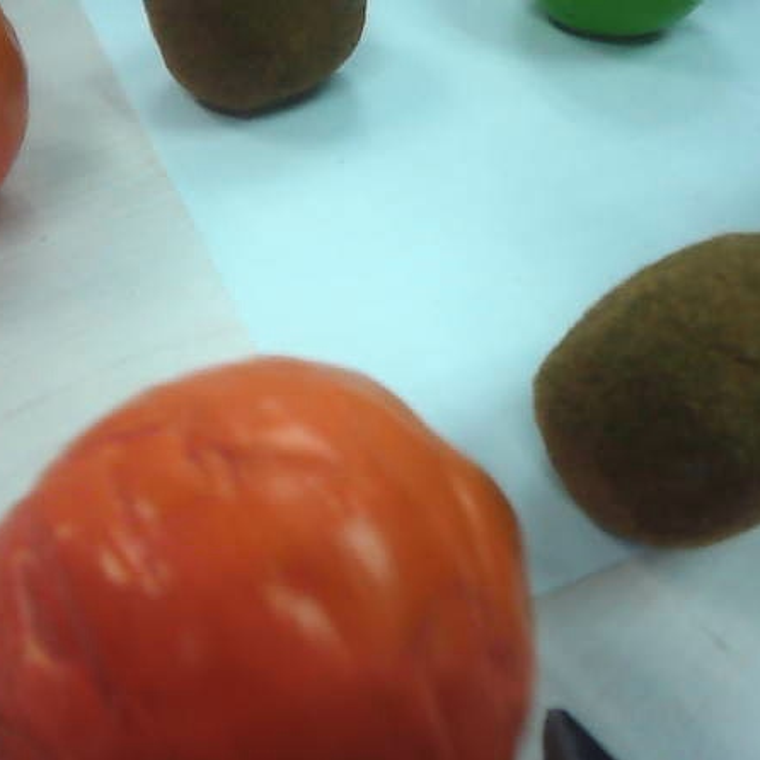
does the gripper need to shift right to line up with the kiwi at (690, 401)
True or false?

True

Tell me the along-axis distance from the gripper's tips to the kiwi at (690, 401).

About 2.1 in along the axis.

